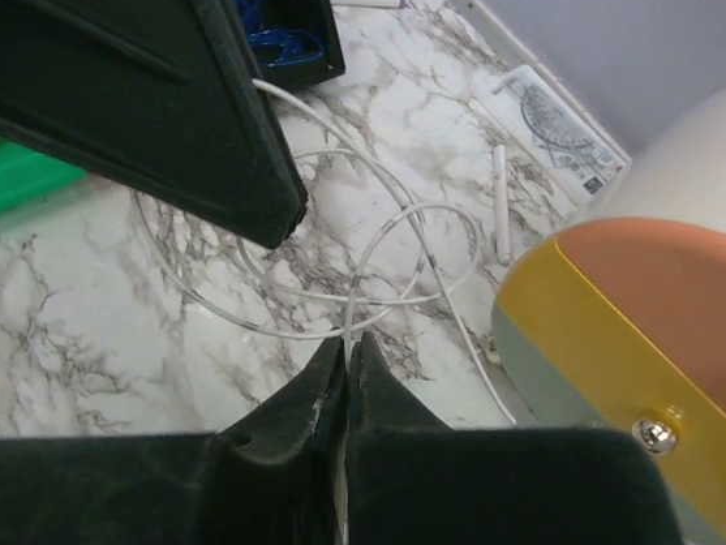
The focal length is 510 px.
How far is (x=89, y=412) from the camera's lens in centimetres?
36.0

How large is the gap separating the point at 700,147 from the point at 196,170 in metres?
0.257

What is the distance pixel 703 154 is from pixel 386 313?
24.6cm

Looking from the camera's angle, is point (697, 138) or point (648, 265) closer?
point (648, 265)

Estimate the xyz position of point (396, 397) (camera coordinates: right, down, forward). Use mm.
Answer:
(6, 23, 95)

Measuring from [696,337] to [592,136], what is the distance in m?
0.360

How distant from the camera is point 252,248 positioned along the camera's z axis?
42.6 cm

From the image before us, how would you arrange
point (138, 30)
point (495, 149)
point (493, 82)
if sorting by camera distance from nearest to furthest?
1. point (138, 30)
2. point (495, 149)
3. point (493, 82)

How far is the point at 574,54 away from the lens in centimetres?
52.9

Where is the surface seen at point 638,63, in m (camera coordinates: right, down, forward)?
(0.260, -0.198, 0.473)

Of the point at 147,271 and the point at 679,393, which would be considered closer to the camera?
the point at 679,393

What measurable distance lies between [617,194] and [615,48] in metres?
0.315

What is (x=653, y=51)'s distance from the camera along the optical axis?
45.5cm

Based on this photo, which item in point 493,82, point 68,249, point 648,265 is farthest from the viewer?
point 493,82

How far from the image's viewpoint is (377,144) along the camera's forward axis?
0.486 meters

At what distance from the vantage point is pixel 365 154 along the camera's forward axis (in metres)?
0.477

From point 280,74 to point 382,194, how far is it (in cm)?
13.7

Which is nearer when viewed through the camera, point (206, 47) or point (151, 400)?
point (206, 47)

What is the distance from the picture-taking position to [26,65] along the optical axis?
94 millimetres

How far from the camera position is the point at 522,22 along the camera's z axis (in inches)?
22.26

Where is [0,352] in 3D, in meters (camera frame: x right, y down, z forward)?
(-0.260, 0.057, 0.368)

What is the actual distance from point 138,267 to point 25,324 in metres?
0.087

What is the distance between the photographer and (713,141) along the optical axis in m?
0.252
